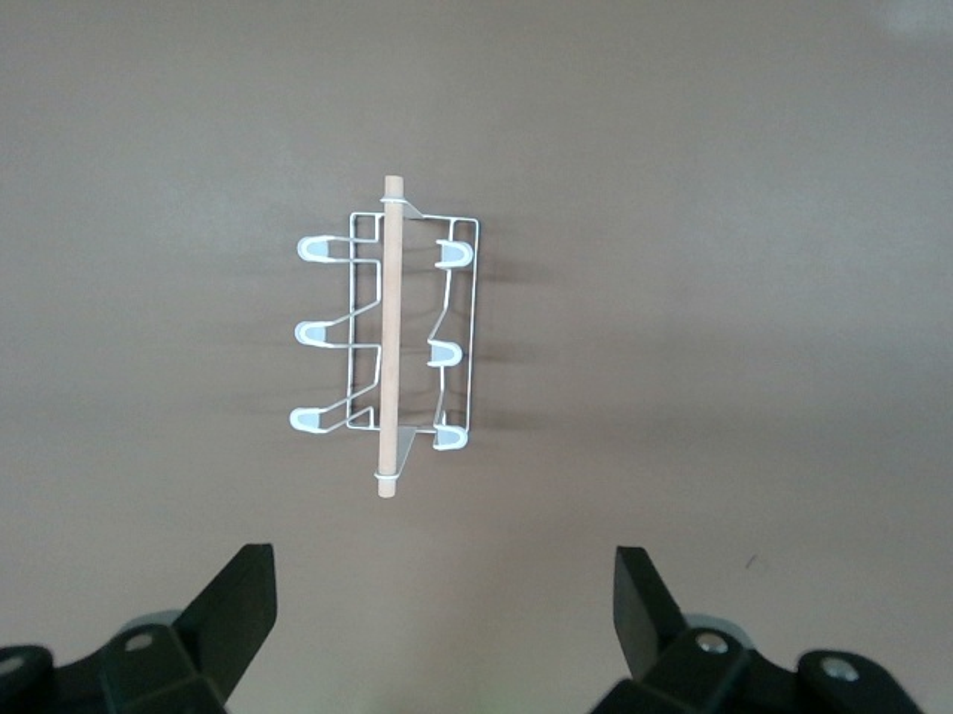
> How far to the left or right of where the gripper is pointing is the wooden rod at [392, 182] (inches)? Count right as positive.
-2.2
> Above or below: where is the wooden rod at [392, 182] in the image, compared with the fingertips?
above
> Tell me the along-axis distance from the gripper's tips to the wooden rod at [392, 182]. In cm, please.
28.2
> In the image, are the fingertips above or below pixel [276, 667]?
above
